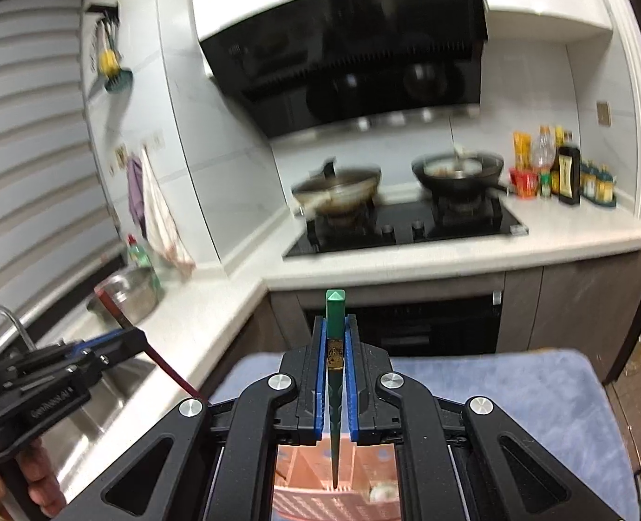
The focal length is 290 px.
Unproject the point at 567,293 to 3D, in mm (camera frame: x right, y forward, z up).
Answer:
(722, 611, -102)

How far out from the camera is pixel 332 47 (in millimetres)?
708

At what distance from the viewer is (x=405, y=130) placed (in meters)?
1.070

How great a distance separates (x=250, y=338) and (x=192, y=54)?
93.4 cm

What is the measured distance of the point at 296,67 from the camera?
778 mm

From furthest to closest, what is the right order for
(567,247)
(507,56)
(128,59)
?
(507,56) > (128,59) > (567,247)

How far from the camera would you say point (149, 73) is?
0.628 meters

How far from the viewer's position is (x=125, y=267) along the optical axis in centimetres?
97.0

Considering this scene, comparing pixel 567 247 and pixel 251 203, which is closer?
pixel 567 247

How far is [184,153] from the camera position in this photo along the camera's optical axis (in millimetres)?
733

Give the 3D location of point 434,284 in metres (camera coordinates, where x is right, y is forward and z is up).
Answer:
(0.302, 0.719, -0.065)

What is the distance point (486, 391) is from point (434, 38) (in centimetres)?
90.8

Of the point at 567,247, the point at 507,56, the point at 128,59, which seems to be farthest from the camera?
the point at 507,56

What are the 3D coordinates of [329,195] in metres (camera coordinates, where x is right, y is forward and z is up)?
(0.027, 0.878, 0.201)

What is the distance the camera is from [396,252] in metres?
0.775

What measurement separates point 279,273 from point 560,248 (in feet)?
2.611

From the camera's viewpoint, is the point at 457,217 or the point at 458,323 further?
the point at 457,217

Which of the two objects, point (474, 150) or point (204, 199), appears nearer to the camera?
point (204, 199)

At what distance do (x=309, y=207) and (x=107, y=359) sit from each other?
0.818 m

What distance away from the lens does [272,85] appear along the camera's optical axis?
882 mm

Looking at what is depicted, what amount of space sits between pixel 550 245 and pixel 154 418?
3.251 ft

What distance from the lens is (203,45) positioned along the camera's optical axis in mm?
708

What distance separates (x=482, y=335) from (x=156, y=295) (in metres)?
1.041
